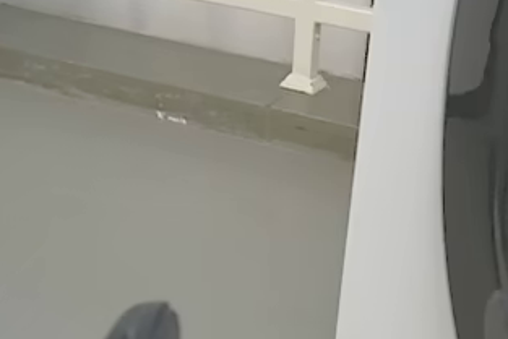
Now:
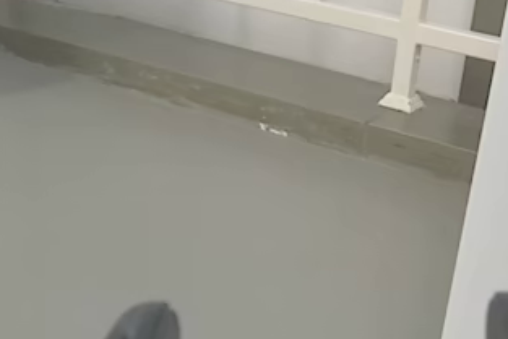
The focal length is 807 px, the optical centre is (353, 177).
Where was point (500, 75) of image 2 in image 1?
[375, 47]
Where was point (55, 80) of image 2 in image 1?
out of view
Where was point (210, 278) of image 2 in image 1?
[104, 279]
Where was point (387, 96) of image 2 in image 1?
[288, 77]
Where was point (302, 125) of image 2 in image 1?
[201, 112]
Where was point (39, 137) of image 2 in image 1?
out of view
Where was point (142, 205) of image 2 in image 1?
[30, 205]
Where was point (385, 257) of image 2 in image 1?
[290, 245]
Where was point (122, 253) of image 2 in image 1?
[8, 259]
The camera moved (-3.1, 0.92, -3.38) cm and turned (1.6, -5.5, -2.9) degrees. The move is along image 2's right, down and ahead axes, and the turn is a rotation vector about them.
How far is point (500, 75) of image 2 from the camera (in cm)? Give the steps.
Match in image 1: (375, 47)
Lens distortion: small
Without the rotation = (375, 47) rotated by (-1.6, 5.5, 2.9) degrees = (459, 72)
Disparity in x = 459 − 500 = -41 px
Pixels from centre = 459 − 353 = 106 px
Depth = (focal length × move right − pixels from centre × move ahead) / disparity = (807 × (-3.1) − 106 × (-3.38)) / (-41) = (-2501.7 − (-358.28)) / (-41) = -2143.42 / (-41) = 52.3 cm
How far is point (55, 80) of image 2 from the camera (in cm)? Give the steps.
Match in image 1: out of view, so can't triangulate
Estimated depth ≈ 159.7 cm
